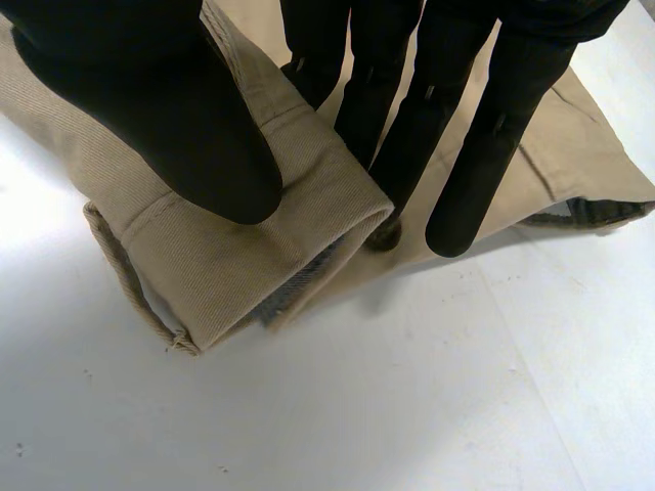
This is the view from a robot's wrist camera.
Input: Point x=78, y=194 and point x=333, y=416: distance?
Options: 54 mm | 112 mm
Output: 112 mm
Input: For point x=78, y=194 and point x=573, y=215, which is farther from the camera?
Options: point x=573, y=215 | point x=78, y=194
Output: point x=573, y=215
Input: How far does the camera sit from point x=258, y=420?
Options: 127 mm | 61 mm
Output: 127 mm
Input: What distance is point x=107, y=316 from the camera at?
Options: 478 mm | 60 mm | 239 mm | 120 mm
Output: 120 mm
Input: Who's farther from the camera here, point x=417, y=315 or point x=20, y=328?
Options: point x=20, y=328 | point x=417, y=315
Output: point x=417, y=315
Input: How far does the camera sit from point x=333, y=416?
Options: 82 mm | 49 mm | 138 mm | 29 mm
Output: 138 mm
